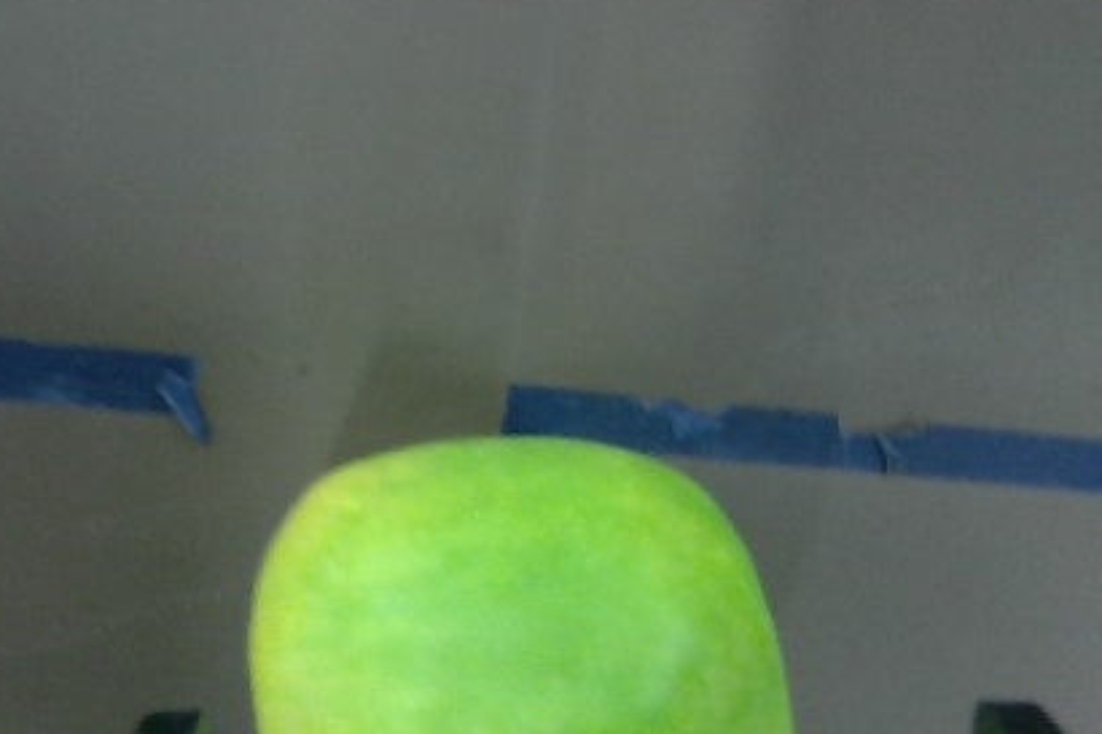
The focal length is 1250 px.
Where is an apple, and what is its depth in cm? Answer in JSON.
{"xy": [522, 697], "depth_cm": 15.6}
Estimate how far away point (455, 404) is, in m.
0.208
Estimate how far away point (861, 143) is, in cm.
20.8
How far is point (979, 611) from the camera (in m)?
0.229
